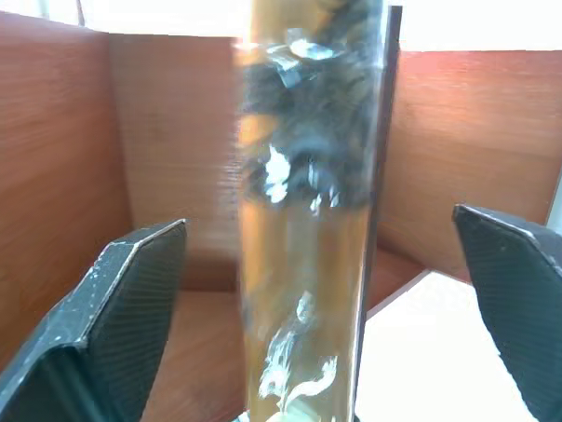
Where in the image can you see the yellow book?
(305, 216)

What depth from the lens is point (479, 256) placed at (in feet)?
0.30

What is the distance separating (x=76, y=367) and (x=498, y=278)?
0.09 meters

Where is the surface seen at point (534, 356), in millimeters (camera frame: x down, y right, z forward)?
(29, 50, 71)

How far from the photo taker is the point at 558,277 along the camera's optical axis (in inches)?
2.55

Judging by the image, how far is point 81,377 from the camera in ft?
0.21

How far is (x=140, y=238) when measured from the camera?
8.8cm

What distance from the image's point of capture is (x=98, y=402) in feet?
0.22

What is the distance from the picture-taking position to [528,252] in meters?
0.07

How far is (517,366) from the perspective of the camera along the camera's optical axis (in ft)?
0.26

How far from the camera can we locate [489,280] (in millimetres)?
88

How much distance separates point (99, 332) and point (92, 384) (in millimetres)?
14

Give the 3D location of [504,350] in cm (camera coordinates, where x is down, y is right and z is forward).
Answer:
(3.2, 5.2, 8.3)

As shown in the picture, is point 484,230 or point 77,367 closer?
point 77,367
